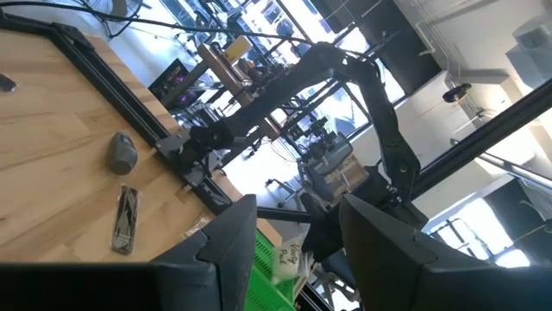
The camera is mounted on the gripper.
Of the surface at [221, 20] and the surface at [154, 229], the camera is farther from the surface at [221, 20].
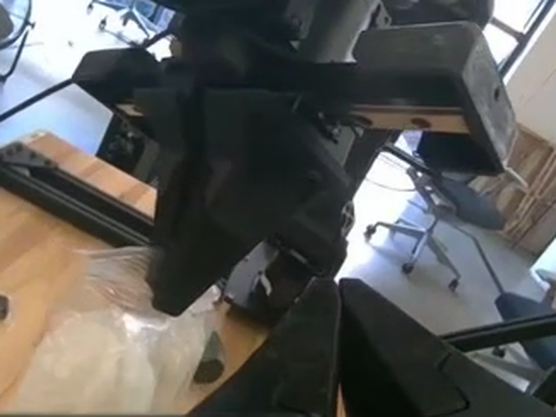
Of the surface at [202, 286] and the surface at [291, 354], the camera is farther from the surface at [202, 286].
